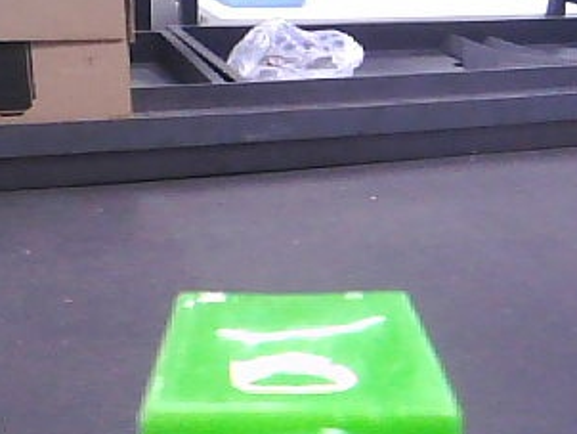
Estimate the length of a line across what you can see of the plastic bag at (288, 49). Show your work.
Actual span ≈ 25.3 cm
Edges: (231, 52), (359, 46)
Span in the image = √((359 − 231)² + (52 − 46)²) = 128 px
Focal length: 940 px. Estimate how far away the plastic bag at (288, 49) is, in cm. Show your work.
Depth = focal length × actual span / span in the image = 940 × 25.3 / 128 = 185.8 cm
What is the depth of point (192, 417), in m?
0.095
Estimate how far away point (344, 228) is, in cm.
98.2
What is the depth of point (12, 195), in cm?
101.5
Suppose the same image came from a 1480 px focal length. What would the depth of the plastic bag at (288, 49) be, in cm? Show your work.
Depth = focal length × actual span / span in the image = 1480 × 25.3 / 128 = 292.5 cm
